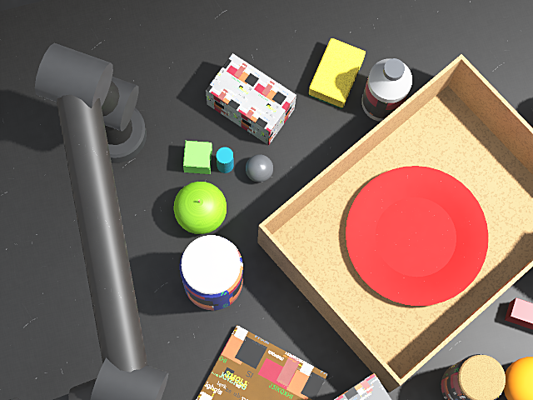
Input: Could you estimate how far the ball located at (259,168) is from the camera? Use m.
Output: 1.76
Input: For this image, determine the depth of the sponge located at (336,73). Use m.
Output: 1.80
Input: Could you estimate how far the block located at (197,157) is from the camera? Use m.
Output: 1.76
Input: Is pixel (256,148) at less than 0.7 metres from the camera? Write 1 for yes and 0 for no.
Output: 0
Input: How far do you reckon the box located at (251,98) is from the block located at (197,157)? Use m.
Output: 0.12
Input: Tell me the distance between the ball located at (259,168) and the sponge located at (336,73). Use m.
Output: 0.20
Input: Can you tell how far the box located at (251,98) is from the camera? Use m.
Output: 1.76
